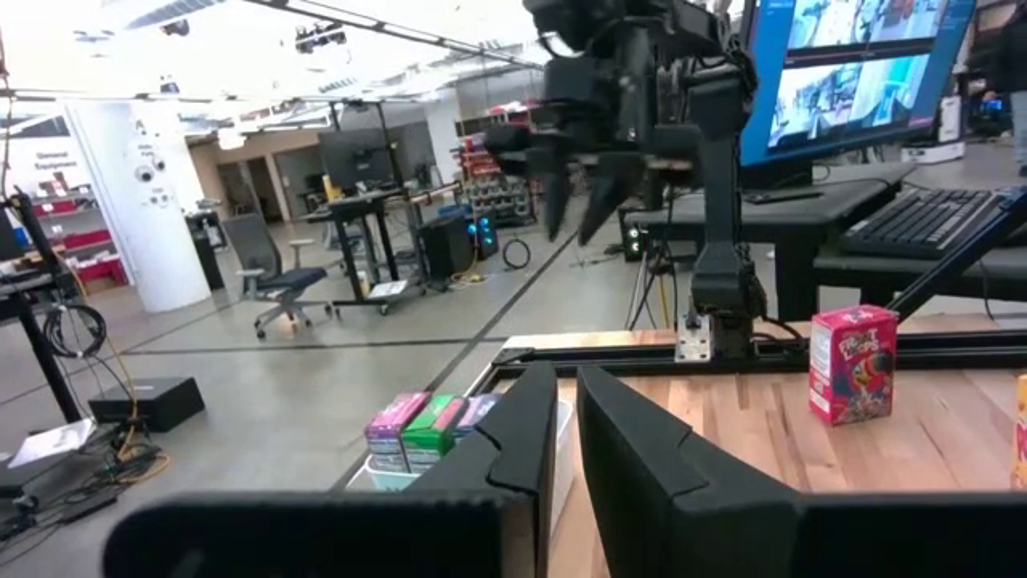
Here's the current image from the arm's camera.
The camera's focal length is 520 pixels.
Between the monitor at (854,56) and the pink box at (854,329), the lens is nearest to the pink box.
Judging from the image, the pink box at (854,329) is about 4.7 inches long.
